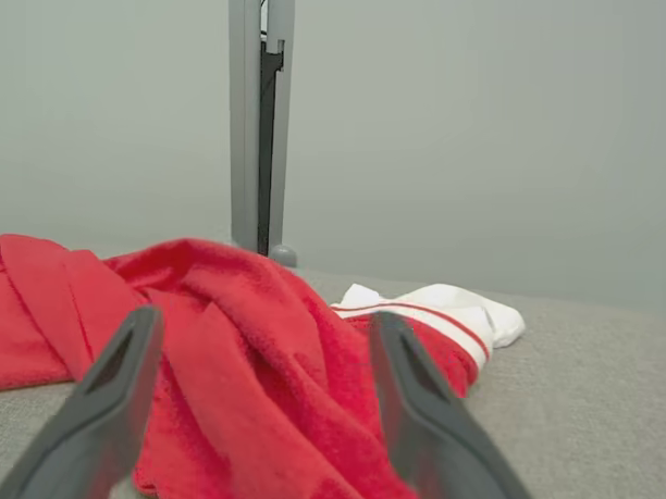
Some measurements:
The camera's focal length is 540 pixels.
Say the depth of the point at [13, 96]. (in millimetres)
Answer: 664
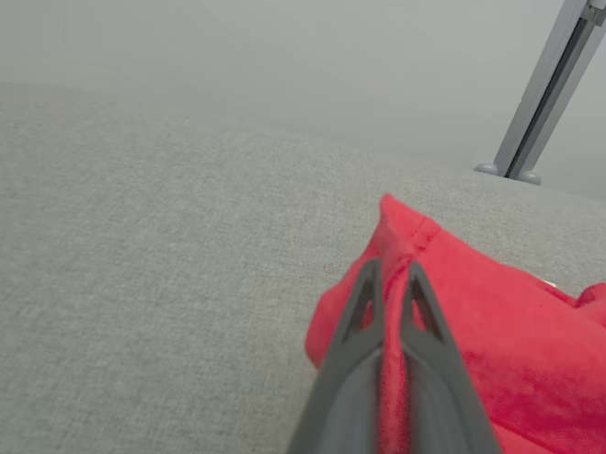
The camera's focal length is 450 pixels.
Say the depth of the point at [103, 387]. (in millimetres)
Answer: 187
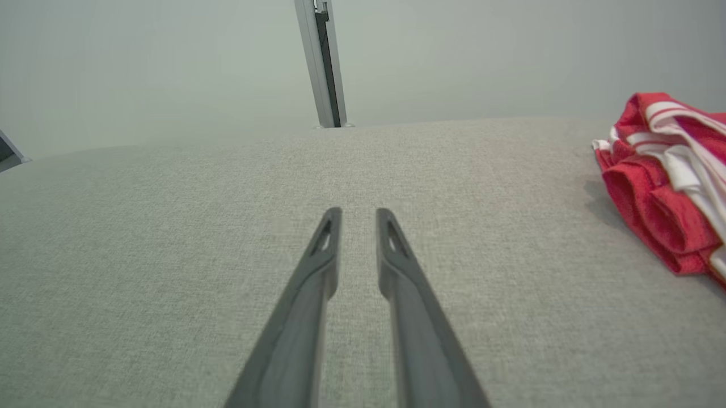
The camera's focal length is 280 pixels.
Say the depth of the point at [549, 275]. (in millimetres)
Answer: 169
